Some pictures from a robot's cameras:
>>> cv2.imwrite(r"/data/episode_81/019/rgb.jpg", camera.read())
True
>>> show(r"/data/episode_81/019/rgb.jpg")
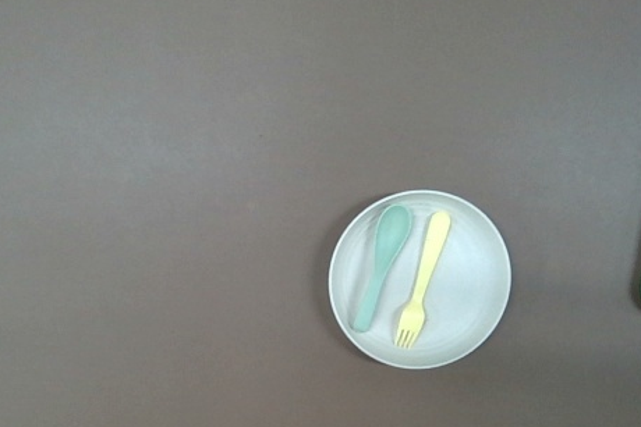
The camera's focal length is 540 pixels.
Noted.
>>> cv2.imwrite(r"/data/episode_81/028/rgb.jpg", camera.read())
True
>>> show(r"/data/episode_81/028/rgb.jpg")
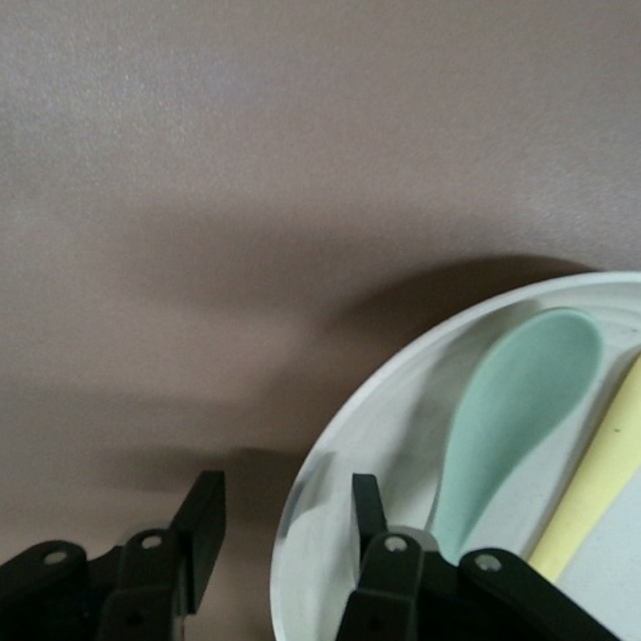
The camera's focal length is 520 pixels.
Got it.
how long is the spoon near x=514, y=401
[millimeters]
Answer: 77
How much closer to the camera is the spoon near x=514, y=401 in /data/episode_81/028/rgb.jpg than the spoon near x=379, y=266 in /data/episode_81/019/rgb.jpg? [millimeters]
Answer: 442
